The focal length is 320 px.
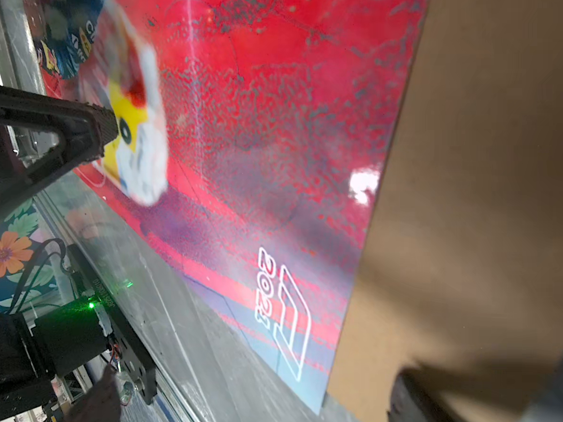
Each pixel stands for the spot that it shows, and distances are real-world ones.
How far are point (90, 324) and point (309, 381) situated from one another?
290 millimetres

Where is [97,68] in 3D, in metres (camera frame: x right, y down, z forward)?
(-0.104, -0.076, 0.173)

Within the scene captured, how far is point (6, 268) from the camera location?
544 millimetres

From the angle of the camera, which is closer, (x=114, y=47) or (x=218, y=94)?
(x=218, y=94)

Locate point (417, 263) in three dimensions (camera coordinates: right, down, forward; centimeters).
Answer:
(3.3, 1.2, 8.3)

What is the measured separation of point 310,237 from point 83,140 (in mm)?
107

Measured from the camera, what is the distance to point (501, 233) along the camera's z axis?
0.069 meters

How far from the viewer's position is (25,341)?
0.290 metres

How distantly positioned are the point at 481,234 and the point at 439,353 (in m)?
0.034

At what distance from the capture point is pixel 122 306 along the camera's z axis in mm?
311

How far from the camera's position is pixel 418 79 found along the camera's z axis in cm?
7.0

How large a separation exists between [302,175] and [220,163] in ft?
0.132

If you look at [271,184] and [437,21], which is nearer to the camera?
[437,21]

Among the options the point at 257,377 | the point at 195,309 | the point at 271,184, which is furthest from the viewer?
the point at 195,309

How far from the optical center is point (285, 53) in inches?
3.49

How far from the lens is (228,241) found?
0.138m

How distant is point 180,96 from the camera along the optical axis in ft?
0.420

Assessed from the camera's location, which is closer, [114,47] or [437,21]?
[437,21]

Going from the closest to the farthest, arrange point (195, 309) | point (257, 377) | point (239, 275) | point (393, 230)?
point (393, 230), point (239, 275), point (257, 377), point (195, 309)

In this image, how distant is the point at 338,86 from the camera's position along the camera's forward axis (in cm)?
8.2

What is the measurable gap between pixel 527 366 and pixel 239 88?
0.101 metres

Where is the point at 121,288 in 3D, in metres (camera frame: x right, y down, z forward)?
(-0.154, 0.070, 0.296)

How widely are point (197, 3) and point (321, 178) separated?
70mm
